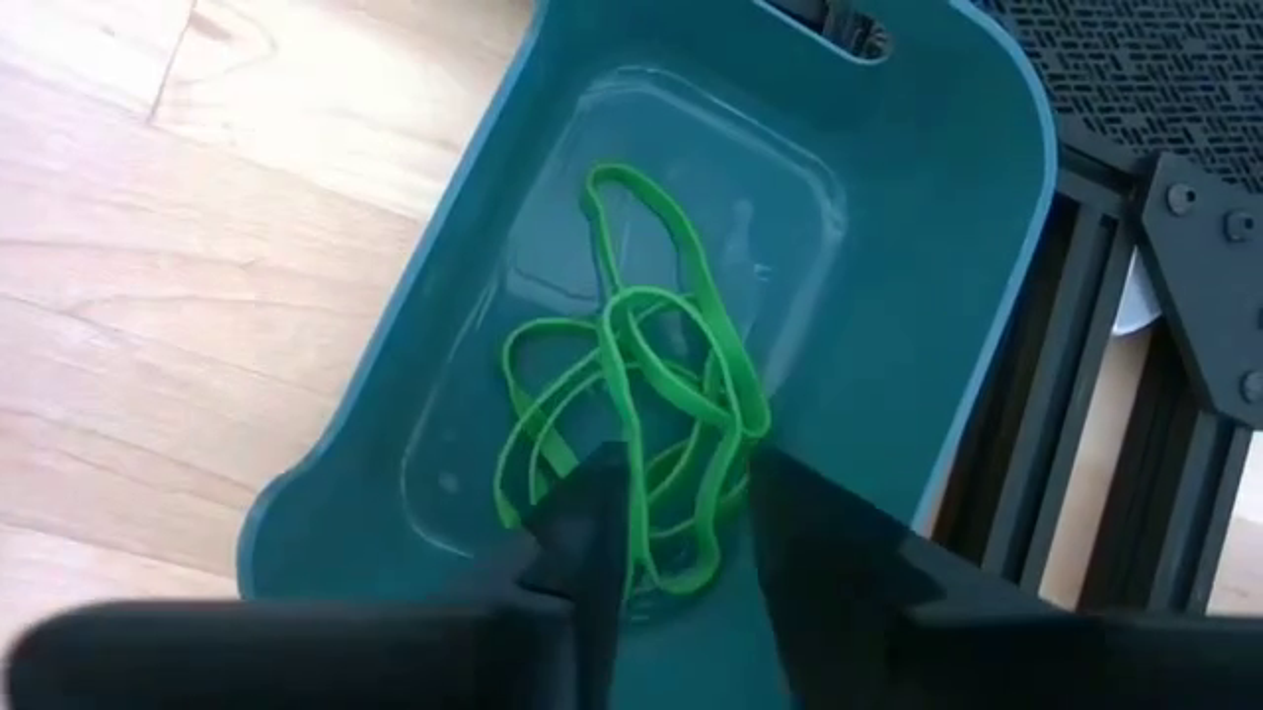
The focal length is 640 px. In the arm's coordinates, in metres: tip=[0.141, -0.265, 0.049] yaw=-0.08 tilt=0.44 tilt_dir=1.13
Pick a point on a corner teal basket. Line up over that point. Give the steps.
Corner teal basket: pixel (853, 168)
Going straight down, the gripper lands at: (646, 442)
Error right in the image: about 0.052 m
Error up in the image: about 0.068 m
Image right, in the arm's axes = (cos(yaw), sin(yaw)) = (cos(-0.08), sin(-0.08)) = (0.997, -0.080)
Image up, in the arm's axes = (-sin(yaw), cos(yaw)) = (0.080, 0.997)
Move = error right * image right + error up * image up = 0.052 * (0.997, -0.080) + 0.068 * (0.080, 0.997) = (0.057, 0.064) m
New position = tip + move = (0.141, -0.265) + (0.057, 0.064) = (0.198, -0.201) m
Distance to move = sqrt(0.057^2 + 0.064^2) = 0.086 m
Lined up before moving (within 0.02 m)? 0.086 >= 0.02, so no
